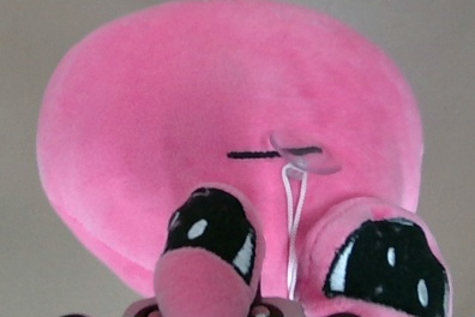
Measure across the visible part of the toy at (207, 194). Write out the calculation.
True size ≈ 17.5 cm
Endpoints: (57, 212), (418, 171)
Size in pixels = sqrt((418 - 57)^2 + (212 - 171)^2) = 363 px
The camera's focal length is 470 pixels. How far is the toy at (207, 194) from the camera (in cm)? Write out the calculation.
Depth = focal length * true size / size in pixels = 470 * 17.5 / 363 = 22.7 cm
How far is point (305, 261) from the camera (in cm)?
17.0
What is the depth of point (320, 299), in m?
0.156
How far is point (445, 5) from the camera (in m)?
0.474
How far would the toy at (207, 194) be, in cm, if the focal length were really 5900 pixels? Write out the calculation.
Depth = focal length * true size / size in pixels = 5900 * 17.5 / 363 = 284.4 cm
